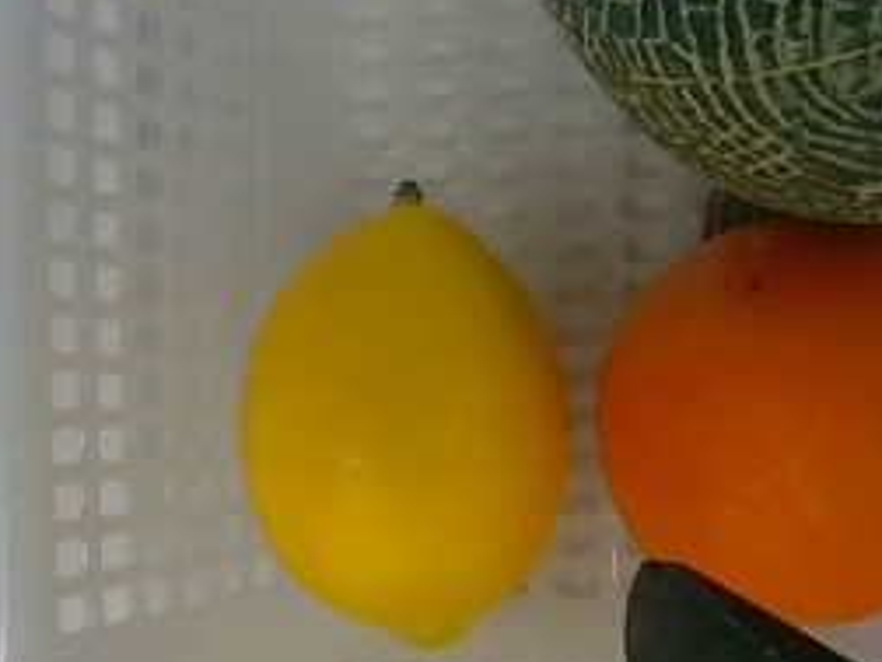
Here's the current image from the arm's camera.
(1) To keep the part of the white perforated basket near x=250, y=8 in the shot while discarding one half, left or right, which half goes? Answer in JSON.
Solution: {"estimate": "right"}
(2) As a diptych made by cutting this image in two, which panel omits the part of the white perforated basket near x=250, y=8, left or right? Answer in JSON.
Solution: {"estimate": "right"}
